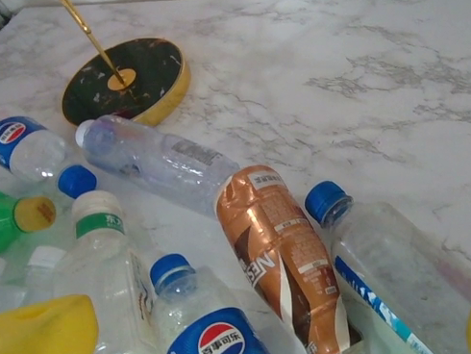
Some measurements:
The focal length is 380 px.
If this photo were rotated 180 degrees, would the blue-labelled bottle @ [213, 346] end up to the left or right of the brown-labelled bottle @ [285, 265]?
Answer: Right.
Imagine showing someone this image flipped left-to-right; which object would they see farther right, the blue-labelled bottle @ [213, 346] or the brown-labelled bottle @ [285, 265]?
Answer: The blue-labelled bottle.
